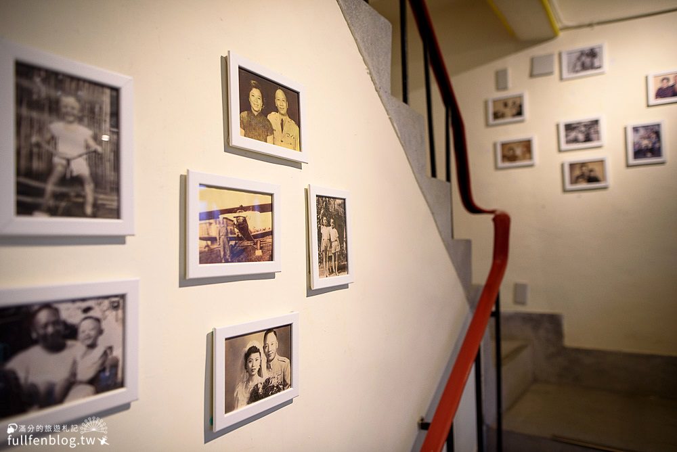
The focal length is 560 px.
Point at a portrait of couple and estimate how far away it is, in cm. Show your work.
Location: (257, 366)
Edge pixels: (225, 412), (287, 325)
Apparent size = √((287 - 225)² + (412 - 325)²) = 107 px
Physical size ≈ 18.6 cm
Depth = focal length · physical size / apparent size = 560 · 18.6 / 107 = 97.3 cm
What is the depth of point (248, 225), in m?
0.96
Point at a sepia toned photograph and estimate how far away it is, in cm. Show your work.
Location: (254, 368)
Edge pixels: (216, 430), (288, 314)
Apparent size = √((288 - 216)² + (430 - 314)²) = 137 px
Physical size ≈ 23.6 cm
Depth = focal length · physical size / apparent size = 560 · 23.6 / 137 = 96.5 cm
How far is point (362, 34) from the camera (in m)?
1.35
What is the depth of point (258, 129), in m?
0.99
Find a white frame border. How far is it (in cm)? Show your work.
Location: (221, 370)
Edge pixels: (216, 431), (284, 314)
Apparent size = √((284 - 216)² + (431 - 314)²) = 135 px
Physical size ≈ 22.4 cm
Depth = focal length · physical size / apparent size = 560 · 22.4 / 135 = 92.9 cm
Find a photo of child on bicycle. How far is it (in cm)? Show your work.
Location: (66, 145)
Edge pixels: (52, 71), (78, 216)
Apparent size = √((78 - 52)² + (216 - 71)²) = 147 px
Physical size ≈ 19.2 cm
Depth = focal length · physical size / apparent size = 560 · 19.2 / 147 = 73.1 cm
